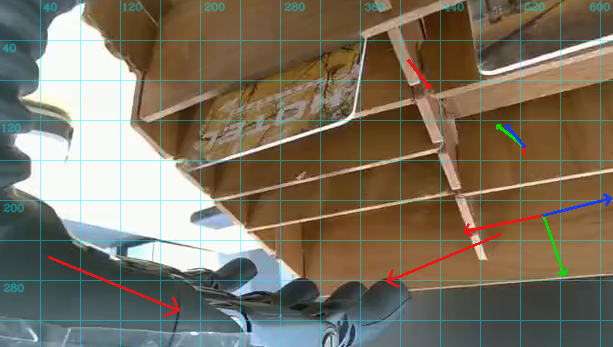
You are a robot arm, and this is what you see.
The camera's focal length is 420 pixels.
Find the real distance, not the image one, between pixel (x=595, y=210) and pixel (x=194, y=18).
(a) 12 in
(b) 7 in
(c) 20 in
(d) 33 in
(b)
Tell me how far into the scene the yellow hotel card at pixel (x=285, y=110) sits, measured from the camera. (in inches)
4 in
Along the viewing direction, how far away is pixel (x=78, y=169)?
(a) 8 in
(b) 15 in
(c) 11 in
(b)
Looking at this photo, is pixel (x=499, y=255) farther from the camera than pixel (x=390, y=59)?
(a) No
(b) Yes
(b)
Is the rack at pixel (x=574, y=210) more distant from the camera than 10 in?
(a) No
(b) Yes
(a)
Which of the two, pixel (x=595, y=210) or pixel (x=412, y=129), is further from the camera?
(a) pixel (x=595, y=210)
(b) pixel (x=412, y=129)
(a)
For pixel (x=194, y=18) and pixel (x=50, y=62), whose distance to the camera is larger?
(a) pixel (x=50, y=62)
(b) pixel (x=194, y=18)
(a)
